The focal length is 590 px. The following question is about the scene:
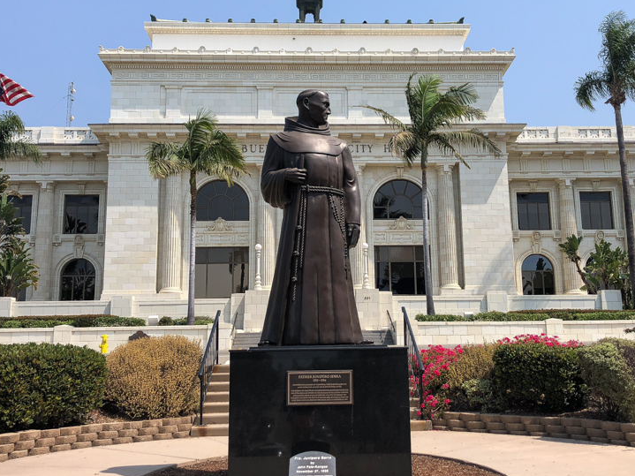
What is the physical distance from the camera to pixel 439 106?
26.2m

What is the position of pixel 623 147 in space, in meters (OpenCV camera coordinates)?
(15.84, -4.67, 30.20)

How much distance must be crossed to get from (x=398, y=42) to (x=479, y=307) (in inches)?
826

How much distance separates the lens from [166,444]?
10.9 metres

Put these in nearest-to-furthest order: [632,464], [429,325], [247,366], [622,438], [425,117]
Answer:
[247,366]
[632,464]
[622,438]
[429,325]
[425,117]

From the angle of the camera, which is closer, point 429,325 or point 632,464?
point 632,464

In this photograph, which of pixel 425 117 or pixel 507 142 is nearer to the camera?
pixel 425 117

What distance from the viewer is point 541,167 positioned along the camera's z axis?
41.4 meters

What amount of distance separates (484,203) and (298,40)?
17629 mm

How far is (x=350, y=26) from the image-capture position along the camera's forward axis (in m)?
42.4

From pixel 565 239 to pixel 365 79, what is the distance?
57.7 feet

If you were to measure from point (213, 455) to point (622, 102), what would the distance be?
28402 millimetres

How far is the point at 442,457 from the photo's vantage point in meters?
8.79

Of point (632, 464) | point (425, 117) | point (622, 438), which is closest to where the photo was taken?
point (632, 464)

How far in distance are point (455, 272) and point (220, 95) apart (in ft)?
60.4

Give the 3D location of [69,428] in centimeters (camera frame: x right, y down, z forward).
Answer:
(-447, 344, 1091)

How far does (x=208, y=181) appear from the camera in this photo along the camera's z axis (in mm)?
37781

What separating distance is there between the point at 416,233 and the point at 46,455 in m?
29.5

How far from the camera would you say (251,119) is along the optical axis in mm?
37511

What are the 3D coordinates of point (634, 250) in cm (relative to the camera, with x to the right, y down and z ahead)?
(1544, 60, 2831)

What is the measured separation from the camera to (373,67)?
3823 centimetres

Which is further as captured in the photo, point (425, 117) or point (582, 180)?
point (582, 180)

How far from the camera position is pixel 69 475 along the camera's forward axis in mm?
8300
